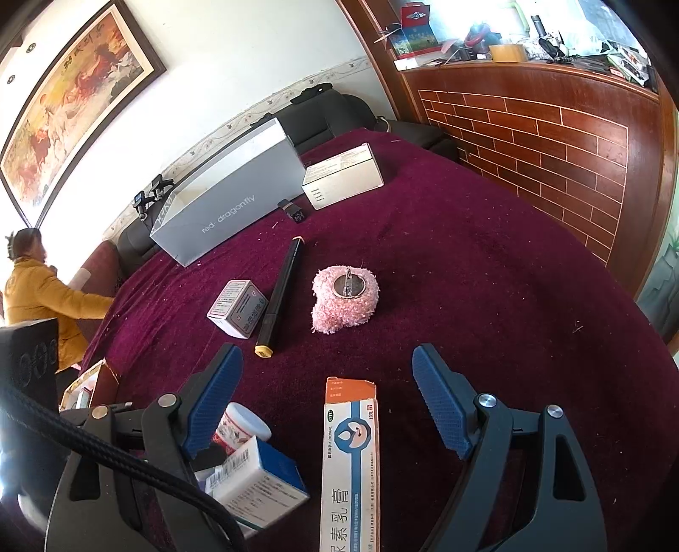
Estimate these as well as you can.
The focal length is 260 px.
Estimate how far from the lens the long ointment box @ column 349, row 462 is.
Approx. 10.5 centimetres
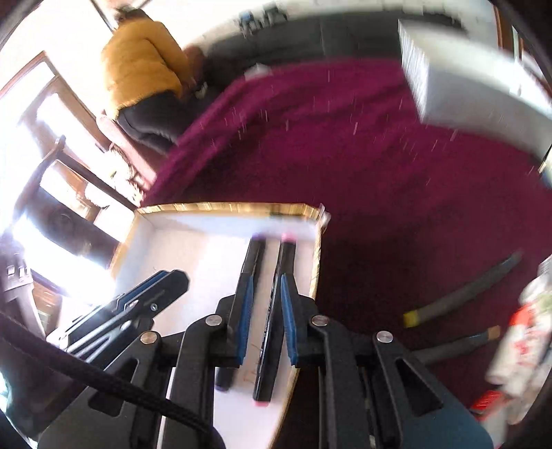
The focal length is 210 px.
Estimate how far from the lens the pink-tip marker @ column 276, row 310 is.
Approx. 16.3 centimetres
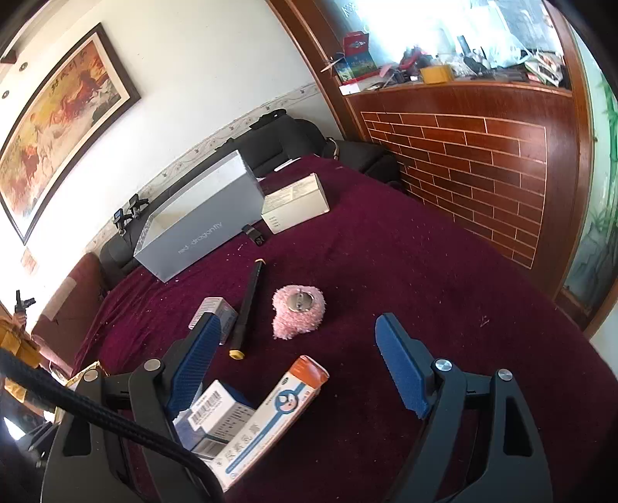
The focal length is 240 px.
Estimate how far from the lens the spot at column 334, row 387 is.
Approx. 16.0 centimetres
